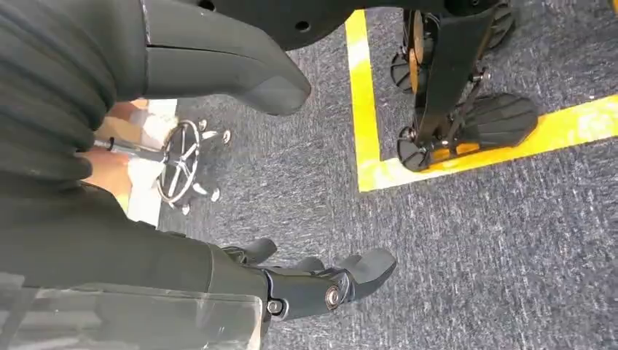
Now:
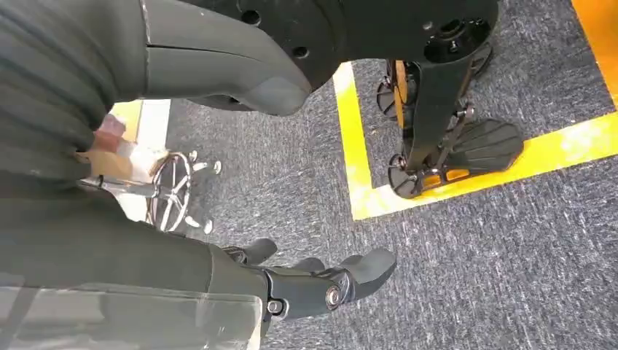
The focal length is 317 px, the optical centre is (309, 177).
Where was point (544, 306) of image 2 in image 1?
[543, 280]
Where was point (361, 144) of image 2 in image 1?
[372, 115]
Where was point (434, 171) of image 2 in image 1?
[444, 144]
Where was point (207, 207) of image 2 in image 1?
[215, 175]
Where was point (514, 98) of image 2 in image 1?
[532, 73]
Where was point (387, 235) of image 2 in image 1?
[392, 207]
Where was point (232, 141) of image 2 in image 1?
[242, 111]
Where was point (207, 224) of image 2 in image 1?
[214, 191]
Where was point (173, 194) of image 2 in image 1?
[181, 161]
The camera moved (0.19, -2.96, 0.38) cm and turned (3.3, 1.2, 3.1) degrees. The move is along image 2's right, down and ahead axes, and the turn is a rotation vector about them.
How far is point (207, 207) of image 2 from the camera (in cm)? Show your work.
Same point in image 1: (215, 175)
Lens distortion: small
Without the rotation = (215, 175) rotated by (-3.3, -1.2, -3.1) degrees = (208, 199)
Disparity in y = 199 - 207 = -8 px, too small to triangulate
Estimated depth ≈ 112.7 cm
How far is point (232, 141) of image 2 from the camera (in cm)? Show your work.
Same point in image 1: (242, 111)
Lens distortion: small
Without the rotation = (242, 111) rotated by (-3.3, -1.2, -3.1) degrees = (233, 133)
Disparity in y = 133 - 141 = -8 px, too small to triangulate
Estimated depth ≈ 111.2 cm
